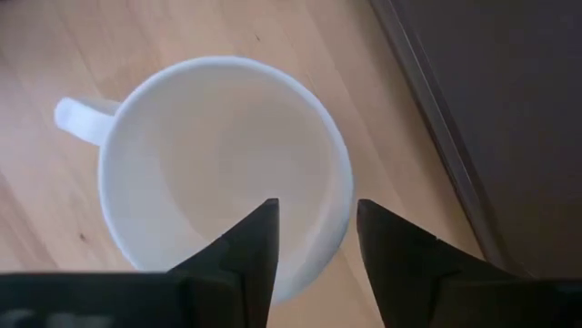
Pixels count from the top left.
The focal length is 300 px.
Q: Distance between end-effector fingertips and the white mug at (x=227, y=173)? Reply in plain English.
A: approx 3.4 in
